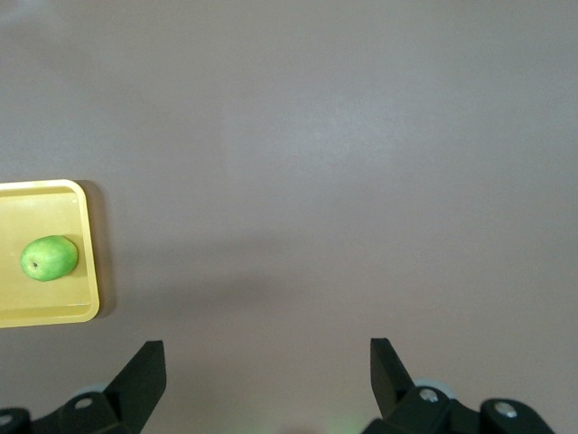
Input: How far from the camera would you say the tray at x=45, y=308 is (centimeters)?
Output: 66.8 cm
Input: What is the depth value of the apple at x=49, y=258 (centimeters)?
Output: 59.2 cm
Input: I'd like to know the distance between the surface at x=439, y=85 and the surface at x=109, y=413. I need it in centimeters.
Output: 68.2 cm
Input: Is the surface at x=517, y=200 further back in the scene than the surface at x=109, y=413? True or false?
Output: True
Input: So how far away from us is the surface at x=29, y=117 in this picture (centimeters)?
Output: 62.9 cm
Input: So how far away from us is the surface at x=172, y=70 in this picture (centimeters)?
Output: 62.0 cm
Input: What's the z-distance of the surface at x=534, y=20 from the camera (centimeters)?
Output: 61.1 cm
Input: If I'm looking through this camera, how far away is the surface at x=439, y=85 (centimeters)?
Output: 62.5 cm
